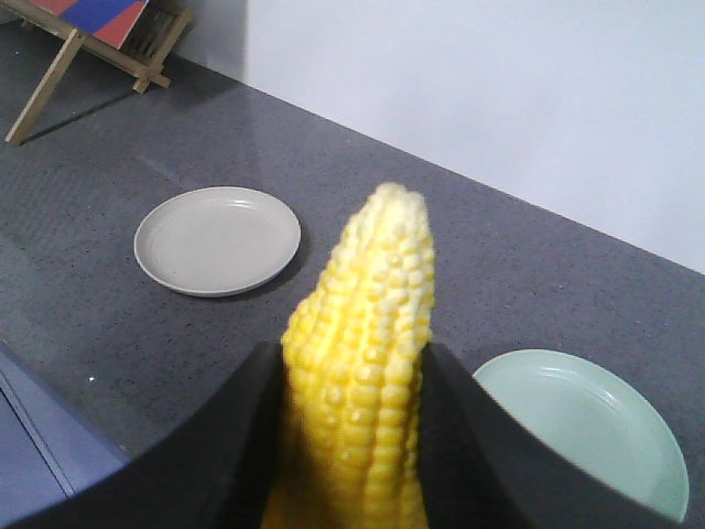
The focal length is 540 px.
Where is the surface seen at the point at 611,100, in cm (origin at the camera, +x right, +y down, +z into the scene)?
(30.2, -17.4, 64.7)

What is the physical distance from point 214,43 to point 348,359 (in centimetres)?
105.3

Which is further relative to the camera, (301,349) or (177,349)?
(177,349)

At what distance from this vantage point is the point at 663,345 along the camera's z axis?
0.600m

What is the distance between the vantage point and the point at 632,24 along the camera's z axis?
59.4 cm

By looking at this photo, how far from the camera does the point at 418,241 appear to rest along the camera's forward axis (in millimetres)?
110

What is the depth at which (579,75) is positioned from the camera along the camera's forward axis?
655 millimetres

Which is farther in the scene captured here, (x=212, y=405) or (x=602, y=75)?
(x=602, y=75)

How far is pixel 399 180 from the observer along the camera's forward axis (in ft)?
2.694

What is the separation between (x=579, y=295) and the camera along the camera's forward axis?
0.650 metres

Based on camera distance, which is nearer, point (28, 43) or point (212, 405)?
point (212, 405)

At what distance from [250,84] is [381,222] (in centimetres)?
98.6

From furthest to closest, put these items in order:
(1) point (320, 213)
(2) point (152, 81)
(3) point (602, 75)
(2) point (152, 81)
(1) point (320, 213)
(3) point (602, 75)

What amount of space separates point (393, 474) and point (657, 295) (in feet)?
2.231

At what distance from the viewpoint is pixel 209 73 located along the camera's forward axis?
1.064 metres

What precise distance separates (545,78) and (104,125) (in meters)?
0.683

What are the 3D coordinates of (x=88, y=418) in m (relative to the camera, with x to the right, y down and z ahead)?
(-0.249, 0.158, 0.513)

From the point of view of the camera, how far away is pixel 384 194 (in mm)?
116

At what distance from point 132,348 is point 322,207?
307mm

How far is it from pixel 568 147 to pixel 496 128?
0.332 feet

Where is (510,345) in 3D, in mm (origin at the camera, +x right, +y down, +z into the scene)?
(167, 104, 589)

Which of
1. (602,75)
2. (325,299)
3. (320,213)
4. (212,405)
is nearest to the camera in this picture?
(212,405)

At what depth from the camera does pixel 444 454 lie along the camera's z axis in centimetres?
7.6
